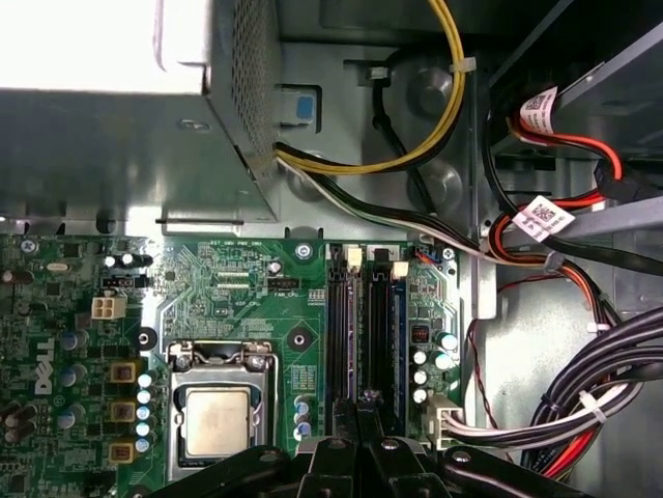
Straight-line distance, the metal power supply box at (125, 125) to the point at (484, 240): 17cm.
Straight-line distance, the memory sockets at (342, 332) to the processor socket at (219, 420): 7cm.
Straight-line distance, the point at (18, 424) to the point at (89, 156): 16cm.
Straight-line distance, the point at (527, 305) to the point at (433, 414): 9cm.
